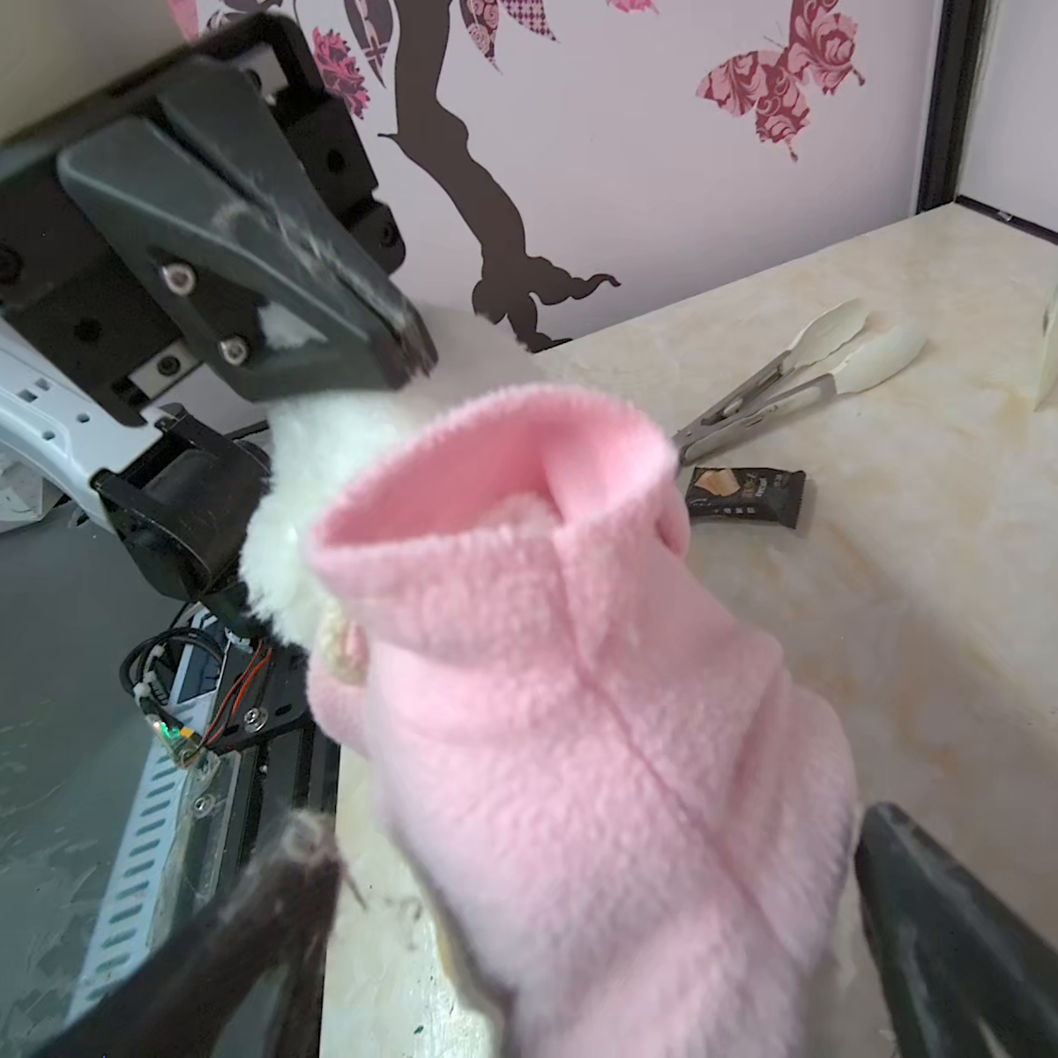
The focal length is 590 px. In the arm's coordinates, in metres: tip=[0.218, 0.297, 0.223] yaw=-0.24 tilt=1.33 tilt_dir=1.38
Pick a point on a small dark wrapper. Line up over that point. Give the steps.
Small dark wrapper: at (743, 495)
Going straight down, the gripper lands at: (587, 840)
Error right in the picture ≈ 0.075 m
Error up in the picture ≈ 0.277 m
Picture right, in the arm's axes = (cos(yaw), sin(yaw)) = (cos(-0.24), sin(-0.24)) = (0.971, -0.238)
Picture up, in the arm's axes = (-sin(yaw), cos(yaw)) = (0.238, 0.971)
Move = error right × picture right + error up × picture up = 0.075 × (0.971, -0.238) + 0.277 × (0.238, 0.971) = (0.139, 0.251) m
New position = tip + move = (0.218, 0.297) + (0.139, 0.251) = (0.357, 0.548) m
Distance to move = √(0.139² + 0.251²) = 0.287 m
Lined up before moving (within 0.02 m)? 0.287 ≥ 0.02, so no
